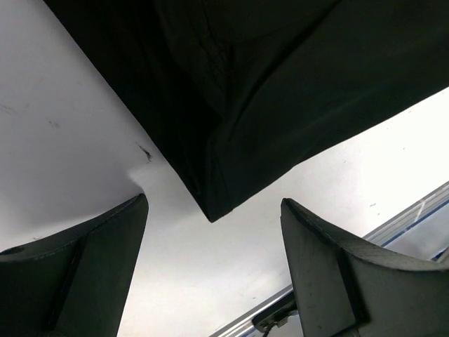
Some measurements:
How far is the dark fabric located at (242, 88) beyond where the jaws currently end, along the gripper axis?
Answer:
Roughly 2.6cm ahead of the tips.
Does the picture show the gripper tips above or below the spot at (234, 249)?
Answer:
In the picture, the gripper tips are above the spot at (234, 249).
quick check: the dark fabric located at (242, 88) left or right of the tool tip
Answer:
That's right.
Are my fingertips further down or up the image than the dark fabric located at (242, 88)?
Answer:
The fingertips are further down in the image.
